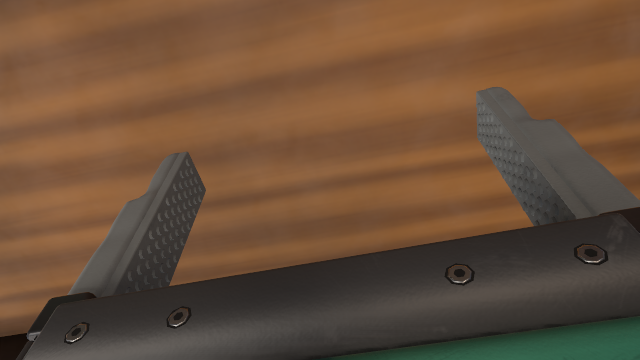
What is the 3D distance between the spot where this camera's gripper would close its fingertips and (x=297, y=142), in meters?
0.20

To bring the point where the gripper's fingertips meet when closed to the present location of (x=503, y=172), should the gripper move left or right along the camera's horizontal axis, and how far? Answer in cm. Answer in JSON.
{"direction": "right", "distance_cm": 5.5}

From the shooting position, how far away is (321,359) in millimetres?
64

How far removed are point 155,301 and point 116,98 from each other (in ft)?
0.98

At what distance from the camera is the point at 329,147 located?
36.1 cm

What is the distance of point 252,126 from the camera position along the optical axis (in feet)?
1.15

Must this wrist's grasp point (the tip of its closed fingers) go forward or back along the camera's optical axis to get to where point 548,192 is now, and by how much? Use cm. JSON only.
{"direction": "back", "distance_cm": 6.2}

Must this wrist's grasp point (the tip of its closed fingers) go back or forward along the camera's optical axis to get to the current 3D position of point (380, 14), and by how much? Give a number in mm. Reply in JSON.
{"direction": "forward", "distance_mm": 135}

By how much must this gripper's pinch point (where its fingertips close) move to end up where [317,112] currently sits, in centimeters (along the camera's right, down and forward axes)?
(-0.6, -4.1, 17.8)

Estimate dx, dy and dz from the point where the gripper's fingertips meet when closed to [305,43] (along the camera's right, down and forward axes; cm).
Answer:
(-1.5, -8.7, 14.7)

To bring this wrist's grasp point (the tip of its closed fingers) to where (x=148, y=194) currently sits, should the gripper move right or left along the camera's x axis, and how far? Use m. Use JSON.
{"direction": "left", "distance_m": 0.062}

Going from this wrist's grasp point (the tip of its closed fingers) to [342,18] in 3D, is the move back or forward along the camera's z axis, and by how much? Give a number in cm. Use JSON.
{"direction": "forward", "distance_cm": 13.7}

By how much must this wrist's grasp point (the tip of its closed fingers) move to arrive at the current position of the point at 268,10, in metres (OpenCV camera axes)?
(-0.041, -0.106, 0.134)

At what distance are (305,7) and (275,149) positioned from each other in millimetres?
119

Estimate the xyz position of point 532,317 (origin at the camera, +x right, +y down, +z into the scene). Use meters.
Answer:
(0.031, 0.020, 0.061)

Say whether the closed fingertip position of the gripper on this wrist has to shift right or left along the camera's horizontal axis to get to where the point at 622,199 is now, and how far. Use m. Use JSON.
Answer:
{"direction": "right", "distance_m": 0.062}

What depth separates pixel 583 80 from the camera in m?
0.33

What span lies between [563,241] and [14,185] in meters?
0.45

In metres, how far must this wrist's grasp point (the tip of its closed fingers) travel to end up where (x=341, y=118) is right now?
0.18

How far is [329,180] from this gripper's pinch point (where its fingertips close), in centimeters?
21.7
